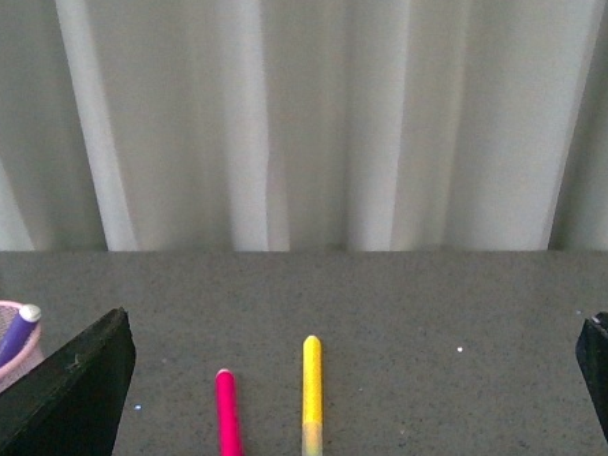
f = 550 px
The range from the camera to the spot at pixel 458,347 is 50.9 cm.
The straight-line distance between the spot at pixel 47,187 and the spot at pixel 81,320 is 19.4 cm.
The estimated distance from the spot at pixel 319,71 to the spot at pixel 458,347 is 31.3 cm.
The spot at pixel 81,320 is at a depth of 55.1 cm.
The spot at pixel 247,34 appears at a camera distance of 52.1 cm.
